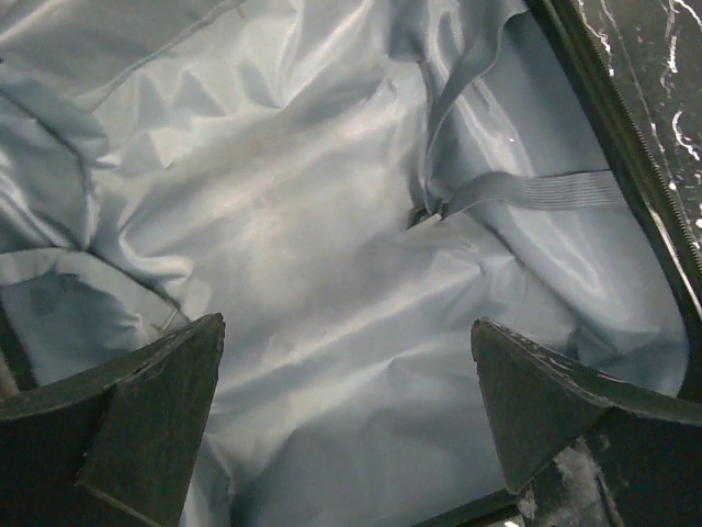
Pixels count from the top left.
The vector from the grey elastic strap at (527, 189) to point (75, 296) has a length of 36.0 centimetres.
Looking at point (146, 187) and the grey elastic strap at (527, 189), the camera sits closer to the grey elastic strap at (527, 189).
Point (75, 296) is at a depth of 35.0 centimetres.
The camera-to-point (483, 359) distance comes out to 13.6 centimetres.
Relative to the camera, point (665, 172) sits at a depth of 33.3 centimetres.
